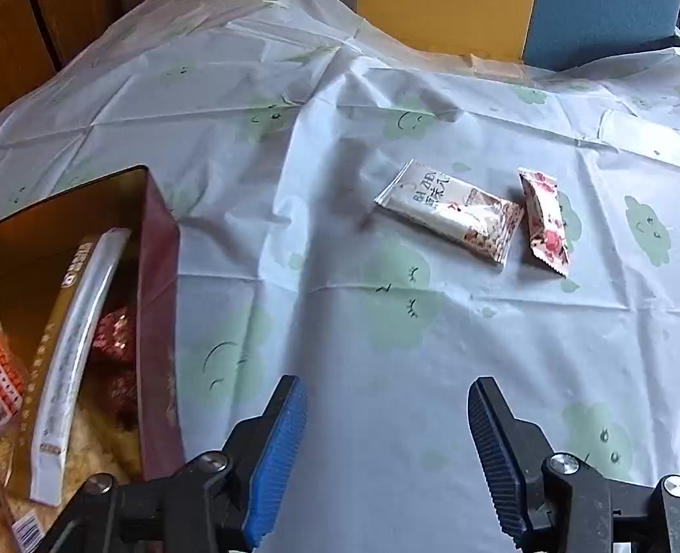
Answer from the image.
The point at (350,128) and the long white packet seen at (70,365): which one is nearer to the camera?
The closer one is the long white packet seen at (70,365).
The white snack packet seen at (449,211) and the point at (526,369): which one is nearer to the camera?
The closer one is the point at (526,369).
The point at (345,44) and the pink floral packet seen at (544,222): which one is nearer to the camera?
The closer one is the pink floral packet seen at (544,222).
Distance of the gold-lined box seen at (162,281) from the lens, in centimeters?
Looks like 20.9 cm.
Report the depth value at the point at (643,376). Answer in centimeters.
Its depth is about 18.9 cm.
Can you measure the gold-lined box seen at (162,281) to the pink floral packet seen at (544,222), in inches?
Just about 9.2 in.
